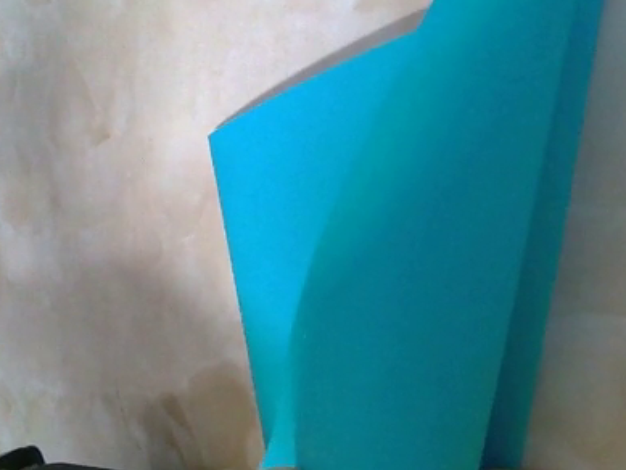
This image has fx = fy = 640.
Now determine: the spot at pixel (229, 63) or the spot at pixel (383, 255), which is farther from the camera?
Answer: Probably the spot at pixel (229, 63).
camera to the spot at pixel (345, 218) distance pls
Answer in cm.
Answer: I'd estimate 8 cm.
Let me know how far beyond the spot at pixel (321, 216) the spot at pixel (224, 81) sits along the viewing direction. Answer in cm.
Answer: 2 cm farther.
